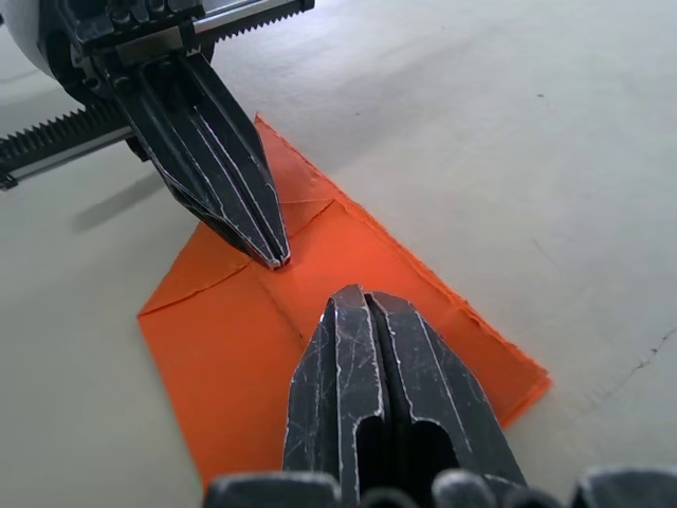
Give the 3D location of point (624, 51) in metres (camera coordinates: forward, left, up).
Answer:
(0.166, -0.115, 0.081)

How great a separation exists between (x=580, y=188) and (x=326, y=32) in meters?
0.163

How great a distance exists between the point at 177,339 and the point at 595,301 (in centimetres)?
11.0

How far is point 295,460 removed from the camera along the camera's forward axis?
0.057 m

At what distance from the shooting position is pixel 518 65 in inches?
6.79

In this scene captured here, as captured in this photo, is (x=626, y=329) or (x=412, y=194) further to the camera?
(x=412, y=194)

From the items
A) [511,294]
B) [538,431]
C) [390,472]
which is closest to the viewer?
[390,472]

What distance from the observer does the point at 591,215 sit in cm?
11.9

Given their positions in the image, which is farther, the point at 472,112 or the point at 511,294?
the point at 472,112

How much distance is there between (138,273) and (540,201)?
0.128 metres

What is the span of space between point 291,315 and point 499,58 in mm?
146

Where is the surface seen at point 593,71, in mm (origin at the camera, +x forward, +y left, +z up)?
(161, -100, 71)

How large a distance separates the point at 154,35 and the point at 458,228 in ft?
0.341

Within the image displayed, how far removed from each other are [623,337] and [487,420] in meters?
0.059

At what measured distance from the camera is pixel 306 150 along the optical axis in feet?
0.522

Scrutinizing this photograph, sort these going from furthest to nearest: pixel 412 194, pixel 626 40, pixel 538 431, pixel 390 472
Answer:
pixel 626 40, pixel 412 194, pixel 538 431, pixel 390 472

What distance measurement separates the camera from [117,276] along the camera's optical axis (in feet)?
0.440

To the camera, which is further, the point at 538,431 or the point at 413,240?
the point at 413,240

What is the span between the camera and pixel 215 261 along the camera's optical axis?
129 millimetres

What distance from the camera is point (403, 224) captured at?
0.128 meters

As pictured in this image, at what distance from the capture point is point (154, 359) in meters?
0.112

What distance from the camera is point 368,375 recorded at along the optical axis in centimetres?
6.5

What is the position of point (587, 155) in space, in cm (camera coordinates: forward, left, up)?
(13.3, -8.0, 3.1)
